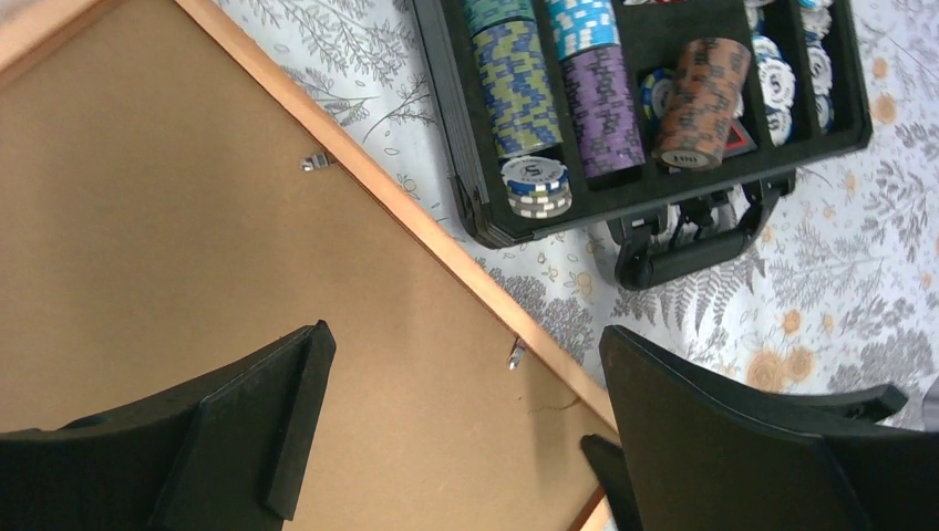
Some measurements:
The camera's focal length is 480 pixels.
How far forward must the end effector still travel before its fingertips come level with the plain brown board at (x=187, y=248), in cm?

About 9.1 cm along the axis.

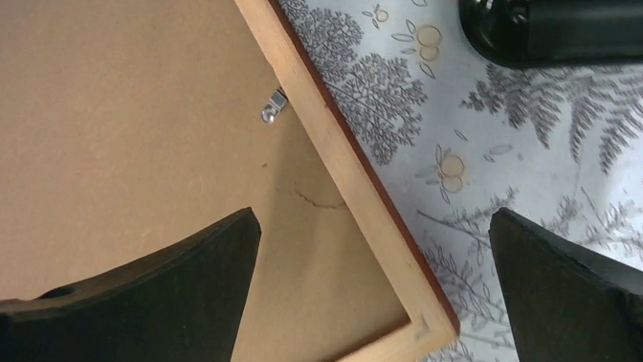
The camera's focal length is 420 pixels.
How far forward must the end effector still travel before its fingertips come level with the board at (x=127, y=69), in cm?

About 9.4 cm along the axis.

